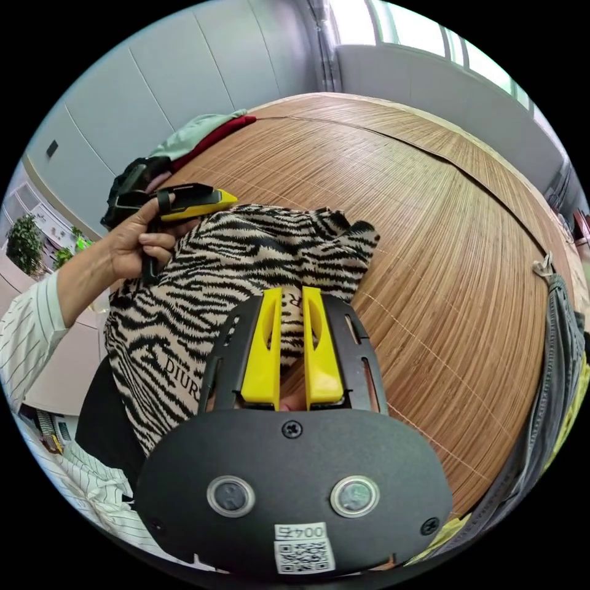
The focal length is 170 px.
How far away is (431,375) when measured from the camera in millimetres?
114

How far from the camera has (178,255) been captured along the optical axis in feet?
0.575

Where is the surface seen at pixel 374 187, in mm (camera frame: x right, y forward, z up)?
(108, 195, 159)

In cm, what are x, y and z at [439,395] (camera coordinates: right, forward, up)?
(12.5, 10.6, -8.3)

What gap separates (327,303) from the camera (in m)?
0.105

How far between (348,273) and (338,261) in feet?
0.042

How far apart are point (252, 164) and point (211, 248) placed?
0.231 m

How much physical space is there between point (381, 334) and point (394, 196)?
0.184m

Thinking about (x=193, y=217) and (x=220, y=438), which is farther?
(x=193, y=217)

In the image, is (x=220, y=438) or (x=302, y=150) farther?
(x=302, y=150)

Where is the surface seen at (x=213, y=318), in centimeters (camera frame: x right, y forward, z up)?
(-7.3, 13.8, -1.5)

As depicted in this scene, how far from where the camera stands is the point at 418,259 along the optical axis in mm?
150

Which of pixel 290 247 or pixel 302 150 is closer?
pixel 290 247

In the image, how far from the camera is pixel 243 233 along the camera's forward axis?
6.49 inches

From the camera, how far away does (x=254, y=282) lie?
147mm

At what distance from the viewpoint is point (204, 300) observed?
148 mm

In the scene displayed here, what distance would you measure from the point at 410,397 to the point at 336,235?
163 mm

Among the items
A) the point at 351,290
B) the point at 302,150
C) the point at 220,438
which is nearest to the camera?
the point at 220,438

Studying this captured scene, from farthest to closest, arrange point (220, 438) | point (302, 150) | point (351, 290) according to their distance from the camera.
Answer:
point (302, 150)
point (351, 290)
point (220, 438)

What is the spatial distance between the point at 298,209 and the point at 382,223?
102 millimetres

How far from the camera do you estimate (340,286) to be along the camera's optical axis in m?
0.140

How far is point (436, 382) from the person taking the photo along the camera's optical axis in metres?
0.111
